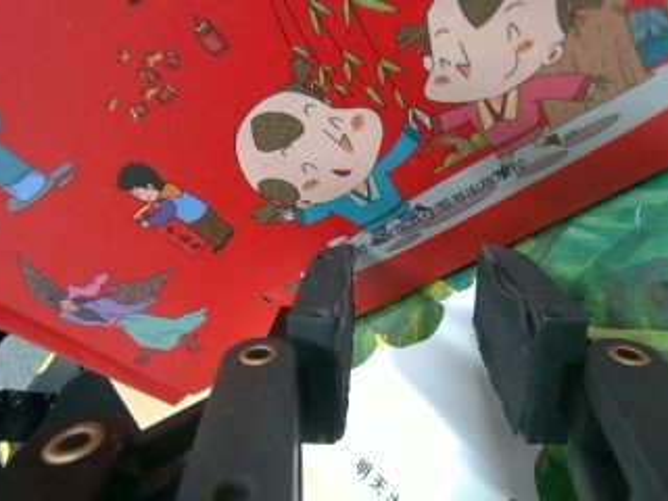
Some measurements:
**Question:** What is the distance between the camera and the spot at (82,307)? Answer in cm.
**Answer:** 12.2 centimetres from the camera.

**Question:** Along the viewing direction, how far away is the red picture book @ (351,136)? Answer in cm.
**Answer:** I'd say 9.3 centimetres.

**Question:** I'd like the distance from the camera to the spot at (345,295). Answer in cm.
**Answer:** Maybe 7.8 centimetres.

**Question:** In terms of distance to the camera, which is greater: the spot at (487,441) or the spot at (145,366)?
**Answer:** I think the spot at (145,366).

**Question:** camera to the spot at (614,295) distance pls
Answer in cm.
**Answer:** Approximately 9.6 centimetres.

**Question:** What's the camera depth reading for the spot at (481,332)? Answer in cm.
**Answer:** About 9.4 centimetres.

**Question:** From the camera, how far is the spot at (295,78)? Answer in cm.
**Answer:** The camera is 8.5 centimetres from the spot at (295,78).

